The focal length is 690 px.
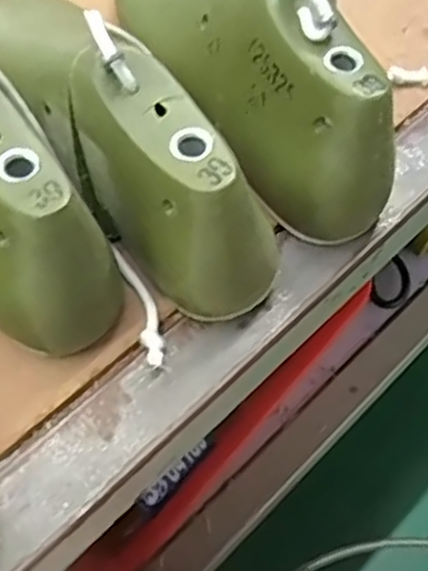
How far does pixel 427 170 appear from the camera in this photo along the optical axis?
1.223 feet

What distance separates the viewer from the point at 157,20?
384mm

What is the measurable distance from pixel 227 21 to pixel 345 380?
48.1cm

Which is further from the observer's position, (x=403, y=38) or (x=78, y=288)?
(x=403, y=38)

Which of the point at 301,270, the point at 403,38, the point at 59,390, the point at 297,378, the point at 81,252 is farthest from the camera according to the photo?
the point at 297,378

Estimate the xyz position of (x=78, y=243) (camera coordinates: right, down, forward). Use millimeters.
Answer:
(-53, -16, 266)

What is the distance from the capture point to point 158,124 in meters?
0.274

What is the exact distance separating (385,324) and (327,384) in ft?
0.322

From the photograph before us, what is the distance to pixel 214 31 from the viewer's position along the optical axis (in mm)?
340

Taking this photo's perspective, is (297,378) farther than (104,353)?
Yes

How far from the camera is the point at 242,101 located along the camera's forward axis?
335mm

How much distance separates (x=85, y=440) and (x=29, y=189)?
109 millimetres

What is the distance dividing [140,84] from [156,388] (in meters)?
0.130

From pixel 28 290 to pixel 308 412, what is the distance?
48.6cm

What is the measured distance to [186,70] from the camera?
0.360 metres

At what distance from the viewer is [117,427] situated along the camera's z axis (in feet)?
0.972

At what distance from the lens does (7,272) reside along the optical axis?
281 mm

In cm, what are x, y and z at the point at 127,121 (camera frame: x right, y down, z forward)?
(-3.5, -6.6, 27.4)

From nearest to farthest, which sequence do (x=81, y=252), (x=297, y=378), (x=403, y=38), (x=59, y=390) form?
(x=81, y=252)
(x=59, y=390)
(x=403, y=38)
(x=297, y=378)

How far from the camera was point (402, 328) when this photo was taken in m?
0.769

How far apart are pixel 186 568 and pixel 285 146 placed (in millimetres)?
454

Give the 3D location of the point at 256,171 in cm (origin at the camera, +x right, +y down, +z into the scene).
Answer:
(2.1, -5.7, 34.5)
